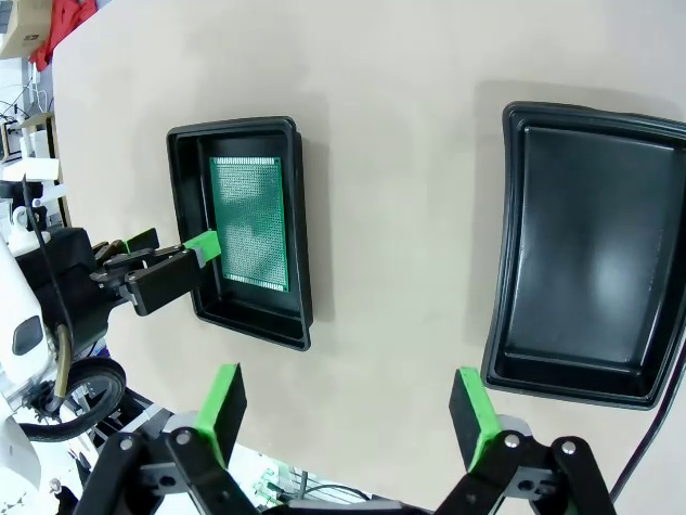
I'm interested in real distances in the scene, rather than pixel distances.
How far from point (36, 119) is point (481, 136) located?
1971 mm

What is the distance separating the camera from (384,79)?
24.7 cm

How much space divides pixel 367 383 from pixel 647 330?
0.24 meters

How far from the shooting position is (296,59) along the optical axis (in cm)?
27.0

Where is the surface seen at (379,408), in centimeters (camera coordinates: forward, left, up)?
(34.7, -3.5, -14.2)

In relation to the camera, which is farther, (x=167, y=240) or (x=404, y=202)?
(x=167, y=240)

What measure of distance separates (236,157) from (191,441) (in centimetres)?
27.5

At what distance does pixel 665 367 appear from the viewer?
7.41 inches

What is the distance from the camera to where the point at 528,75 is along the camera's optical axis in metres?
0.20

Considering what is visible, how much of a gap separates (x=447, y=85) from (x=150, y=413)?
2.03 m

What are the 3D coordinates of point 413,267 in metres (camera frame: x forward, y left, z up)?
(0.286, -0.052, -0.007)

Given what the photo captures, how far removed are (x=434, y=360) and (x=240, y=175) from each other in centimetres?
22.8

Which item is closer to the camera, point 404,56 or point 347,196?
point 404,56

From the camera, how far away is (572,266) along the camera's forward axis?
0.23 m

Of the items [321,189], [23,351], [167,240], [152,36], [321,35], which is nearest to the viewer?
[23,351]

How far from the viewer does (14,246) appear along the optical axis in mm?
194

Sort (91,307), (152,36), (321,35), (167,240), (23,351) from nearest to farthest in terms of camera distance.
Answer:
1. (23,351)
2. (91,307)
3. (321,35)
4. (152,36)
5. (167,240)

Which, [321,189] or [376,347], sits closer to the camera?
[321,189]

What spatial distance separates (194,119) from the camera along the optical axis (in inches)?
13.09

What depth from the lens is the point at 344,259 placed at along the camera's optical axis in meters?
0.31

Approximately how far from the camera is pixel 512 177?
203 millimetres

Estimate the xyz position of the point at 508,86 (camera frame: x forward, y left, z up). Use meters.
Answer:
(0.213, -0.104, 0.108)

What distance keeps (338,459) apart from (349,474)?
0.03 meters
